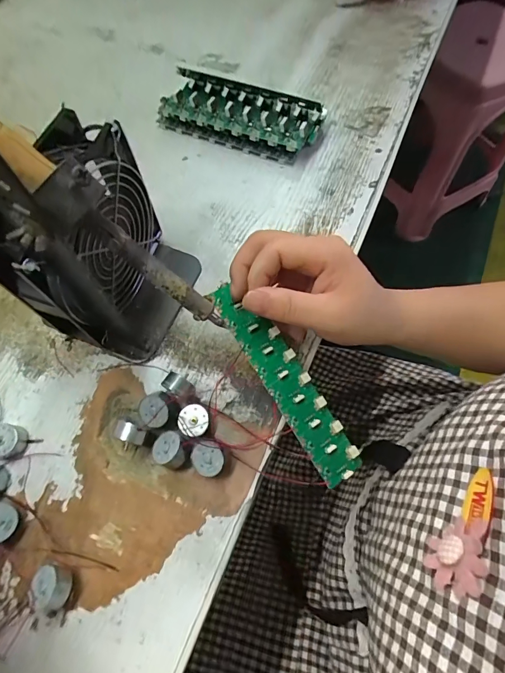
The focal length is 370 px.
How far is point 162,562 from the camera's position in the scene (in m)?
0.246

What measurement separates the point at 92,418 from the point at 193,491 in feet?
0.314

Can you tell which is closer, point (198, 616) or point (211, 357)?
point (198, 616)

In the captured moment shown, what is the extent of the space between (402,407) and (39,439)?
1.280 feet

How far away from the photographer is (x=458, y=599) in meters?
0.177

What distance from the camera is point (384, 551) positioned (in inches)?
9.54

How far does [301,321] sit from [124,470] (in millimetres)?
167

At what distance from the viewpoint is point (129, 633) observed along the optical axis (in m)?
0.231

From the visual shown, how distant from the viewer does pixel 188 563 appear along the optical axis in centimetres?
24.5

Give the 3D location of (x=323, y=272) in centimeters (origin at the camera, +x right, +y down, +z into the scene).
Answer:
(4.6, -4.2, 23.9)

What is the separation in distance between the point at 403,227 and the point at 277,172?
0.879 metres

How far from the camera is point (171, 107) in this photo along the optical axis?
0.385m

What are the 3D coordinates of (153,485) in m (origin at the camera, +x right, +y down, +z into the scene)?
(-0.071, 0.106, 0.263)

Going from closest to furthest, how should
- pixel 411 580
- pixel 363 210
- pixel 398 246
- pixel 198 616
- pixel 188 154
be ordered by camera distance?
pixel 411 580 < pixel 198 616 < pixel 363 210 < pixel 188 154 < pixel 398 246

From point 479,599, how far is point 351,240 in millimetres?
273

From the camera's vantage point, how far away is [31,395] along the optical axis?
0.953ft

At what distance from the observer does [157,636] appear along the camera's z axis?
0.754 ft

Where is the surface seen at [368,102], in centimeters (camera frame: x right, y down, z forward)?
(12.8, -25.9, 41.0)

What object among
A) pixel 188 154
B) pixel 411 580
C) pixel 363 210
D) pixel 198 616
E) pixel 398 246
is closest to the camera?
pixel 411 580

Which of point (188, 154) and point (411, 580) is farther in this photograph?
point (188, 154)

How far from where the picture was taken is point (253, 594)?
412 mm

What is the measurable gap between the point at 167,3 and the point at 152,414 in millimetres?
561

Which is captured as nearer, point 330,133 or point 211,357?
point 211,357
